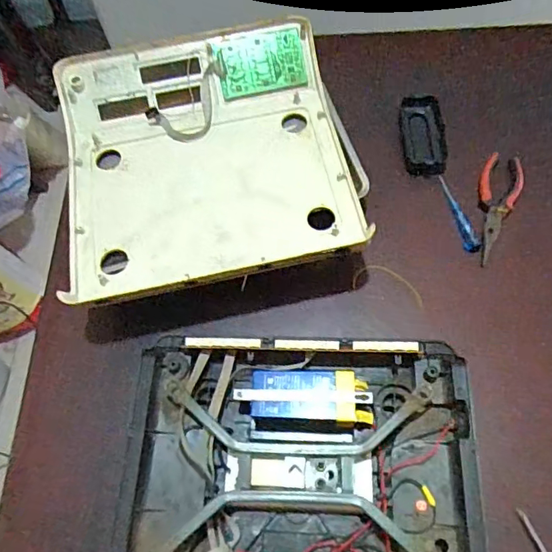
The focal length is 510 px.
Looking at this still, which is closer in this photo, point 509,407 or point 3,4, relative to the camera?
point 509,407

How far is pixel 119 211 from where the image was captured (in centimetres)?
61.1

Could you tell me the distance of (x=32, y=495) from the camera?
0.520 m

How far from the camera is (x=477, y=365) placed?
0.543 m

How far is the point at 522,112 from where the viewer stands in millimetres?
671

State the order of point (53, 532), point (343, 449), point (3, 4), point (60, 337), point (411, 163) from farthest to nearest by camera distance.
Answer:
point (3, 4), point (411, 163), point (60, 337), point (53, 532), point (343, 449)

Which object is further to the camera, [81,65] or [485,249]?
[81,65]

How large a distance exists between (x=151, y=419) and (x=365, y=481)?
21.6 centimetres

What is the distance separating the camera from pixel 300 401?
0.487 metres

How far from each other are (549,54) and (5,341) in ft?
4.471

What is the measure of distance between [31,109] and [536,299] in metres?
1.560

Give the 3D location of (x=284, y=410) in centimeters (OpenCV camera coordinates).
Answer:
(0.8, 12.9, 48.6)

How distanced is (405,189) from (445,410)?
283 millimetres

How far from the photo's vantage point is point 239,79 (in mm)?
673

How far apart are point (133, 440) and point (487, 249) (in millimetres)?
447

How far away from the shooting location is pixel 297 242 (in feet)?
1.866

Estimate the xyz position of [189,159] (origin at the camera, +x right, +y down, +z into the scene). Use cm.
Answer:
(-11.1, -14.9, 64.5)

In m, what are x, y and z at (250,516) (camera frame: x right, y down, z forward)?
(-0.024, 0.227, 0.478)

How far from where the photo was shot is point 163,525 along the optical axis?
47.0 centimetres

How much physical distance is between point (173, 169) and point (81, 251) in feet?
0.496

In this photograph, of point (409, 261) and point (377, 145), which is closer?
point (409, 261)

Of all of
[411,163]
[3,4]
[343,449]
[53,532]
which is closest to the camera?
[343,449]

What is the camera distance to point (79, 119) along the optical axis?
686 mm
